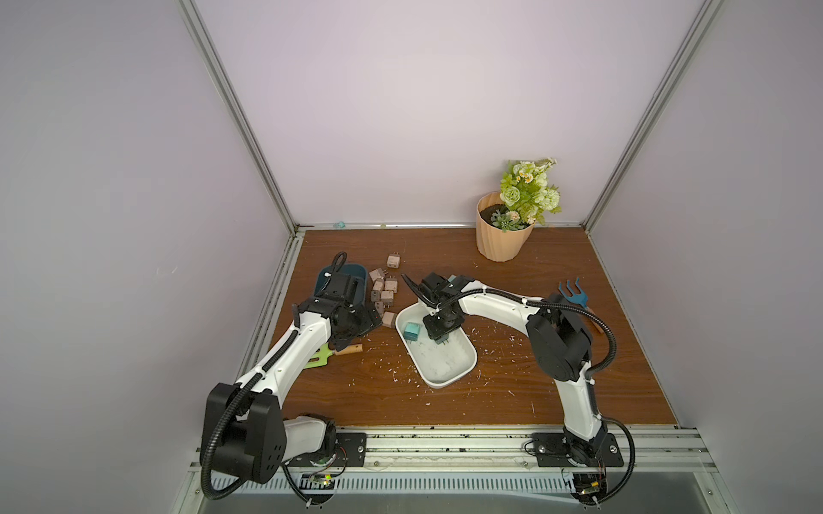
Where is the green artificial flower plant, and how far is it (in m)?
(527, 196), 0.934 m
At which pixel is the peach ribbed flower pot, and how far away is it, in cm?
(494, 243), 103.4 cm
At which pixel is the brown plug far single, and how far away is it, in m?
(393, 260), 1.108 m
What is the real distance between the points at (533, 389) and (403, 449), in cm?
37.3
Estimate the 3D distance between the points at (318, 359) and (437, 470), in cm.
42.4
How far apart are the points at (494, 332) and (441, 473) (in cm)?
39.2
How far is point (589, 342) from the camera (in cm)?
55.6
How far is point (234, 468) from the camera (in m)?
0.413
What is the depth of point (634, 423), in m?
0.795
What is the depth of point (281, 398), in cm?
46.0
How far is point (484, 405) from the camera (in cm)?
81.3
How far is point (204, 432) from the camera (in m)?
0.416
